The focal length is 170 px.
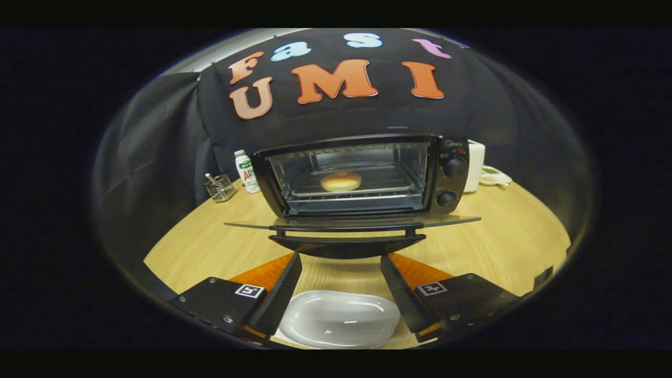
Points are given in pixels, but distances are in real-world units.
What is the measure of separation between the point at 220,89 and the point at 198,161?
50.8 cm

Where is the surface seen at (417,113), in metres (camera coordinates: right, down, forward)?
(0.311, -0.388, 0.580)

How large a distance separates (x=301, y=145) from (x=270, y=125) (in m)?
0.594

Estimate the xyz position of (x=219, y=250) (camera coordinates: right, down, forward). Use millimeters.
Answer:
(-277, 141, 298)

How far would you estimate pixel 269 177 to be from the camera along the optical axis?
29.2 cm

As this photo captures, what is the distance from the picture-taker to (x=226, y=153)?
0.823 m

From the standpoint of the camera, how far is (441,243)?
0.239m

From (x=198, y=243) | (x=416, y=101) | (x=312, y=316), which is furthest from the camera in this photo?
(x=416, y=101)

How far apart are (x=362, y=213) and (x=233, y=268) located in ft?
0.912

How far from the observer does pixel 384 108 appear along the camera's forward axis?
592 mm

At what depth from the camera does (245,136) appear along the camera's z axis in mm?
744

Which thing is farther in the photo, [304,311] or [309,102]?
[309,102]

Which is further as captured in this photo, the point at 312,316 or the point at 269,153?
the point at 269,153

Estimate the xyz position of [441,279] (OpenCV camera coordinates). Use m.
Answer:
(0.066, 0.063, 0.086)

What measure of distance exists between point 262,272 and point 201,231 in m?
0.461

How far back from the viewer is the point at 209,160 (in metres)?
0.805

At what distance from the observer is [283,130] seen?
0.711 metres

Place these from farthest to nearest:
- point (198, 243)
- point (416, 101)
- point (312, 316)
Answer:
point (416, 101) → point (198, 243) → point (312, 316)

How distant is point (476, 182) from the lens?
0.353m

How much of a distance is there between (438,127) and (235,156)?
82.7 centimetres

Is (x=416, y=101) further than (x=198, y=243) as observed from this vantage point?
Yes

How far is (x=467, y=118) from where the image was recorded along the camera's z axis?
0.534m

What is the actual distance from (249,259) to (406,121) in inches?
29.33
